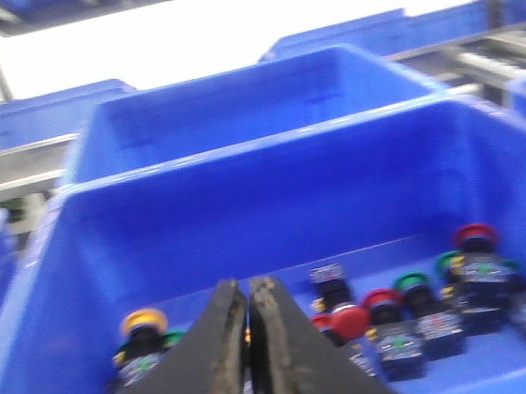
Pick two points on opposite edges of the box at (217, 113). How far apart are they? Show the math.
True size ≈ 42.9 cm
Opposite edges: (71, 148), (408, 69)
Size in pixels = √((408 − 71)² + (148 − 69)²) = 346 px
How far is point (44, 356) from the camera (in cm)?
31.7
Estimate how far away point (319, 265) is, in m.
0.527
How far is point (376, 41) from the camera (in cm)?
146.6
